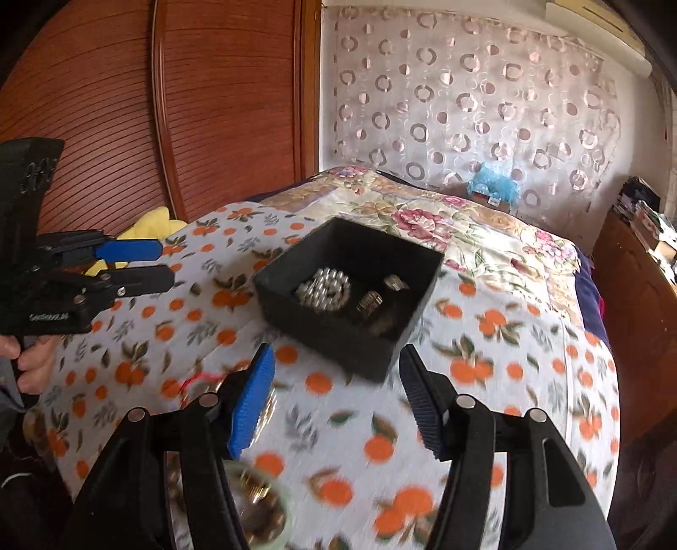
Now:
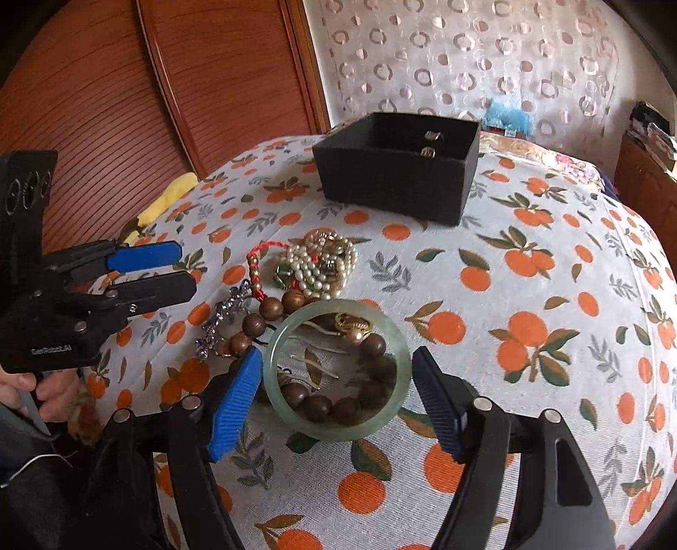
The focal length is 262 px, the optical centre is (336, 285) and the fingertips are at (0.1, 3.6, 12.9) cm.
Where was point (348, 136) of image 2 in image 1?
[298, 255]
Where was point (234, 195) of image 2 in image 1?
[186, 279]
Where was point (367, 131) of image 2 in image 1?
[323, 243]
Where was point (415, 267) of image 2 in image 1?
[325, 430]
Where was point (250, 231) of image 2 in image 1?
[190, 339]
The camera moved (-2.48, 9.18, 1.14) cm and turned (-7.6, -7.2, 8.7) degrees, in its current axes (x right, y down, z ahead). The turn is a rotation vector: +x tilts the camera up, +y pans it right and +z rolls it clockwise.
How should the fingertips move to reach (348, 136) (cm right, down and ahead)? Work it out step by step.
Same point in image 1: (298, 255)
Lens distortion: too large to triangulate
Depth by eye ≈ 23.4 cm
Right of the camera ≈ 1.2 cm
Down from the camera ≈ -15.1 cm
From the fingertips = (right, down, depth) − fingertips = (1.2, -15.1, 23.4) − (0.1, 3.6, 12.9) = (1.1, -18.7, 10.5) cm
Between the fingers? no
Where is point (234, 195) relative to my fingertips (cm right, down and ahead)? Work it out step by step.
Same point in image 1: (186, 279)
Lens distortion: too large to triangulate
Depth by eye ≈ 29.8 cm
Right of the camera ≈ -12.9 cm
Down from the camera ≈ -11.3 cm
From the fingertips = (right, down, depth) − fingertips = (-12.9, -11.3, 29.8) − (0.1, 3.6, 12.9) = (-13.0, -14.9, 16.9) cm
Between the fingers? no
